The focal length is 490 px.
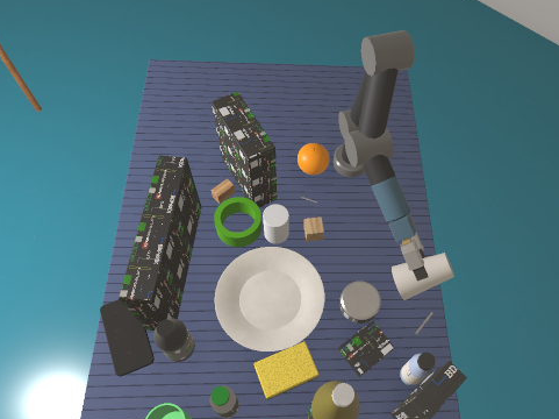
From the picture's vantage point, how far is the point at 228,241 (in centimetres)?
110.4

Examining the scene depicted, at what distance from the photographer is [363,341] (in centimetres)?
98.3

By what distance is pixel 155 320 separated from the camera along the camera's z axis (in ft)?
3.16

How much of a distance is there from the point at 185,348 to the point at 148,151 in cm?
52.2

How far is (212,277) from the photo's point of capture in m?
1.08

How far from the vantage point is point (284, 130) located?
127.9 centimetres

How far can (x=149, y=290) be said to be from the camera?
0.86 metres

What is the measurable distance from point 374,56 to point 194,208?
517mm

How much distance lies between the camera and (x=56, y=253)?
2.14 meters

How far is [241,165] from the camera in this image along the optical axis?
1070 millimetres

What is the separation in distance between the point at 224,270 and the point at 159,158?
0.27m

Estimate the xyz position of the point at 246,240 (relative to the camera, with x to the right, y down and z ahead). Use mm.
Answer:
(-70, 67, 1098)

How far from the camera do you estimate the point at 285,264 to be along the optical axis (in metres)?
1.09

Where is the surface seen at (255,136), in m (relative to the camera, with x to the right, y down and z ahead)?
(-0.048, -0.148, 1.008)

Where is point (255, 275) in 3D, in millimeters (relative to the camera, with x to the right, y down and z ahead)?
(-52, 143, 1082)
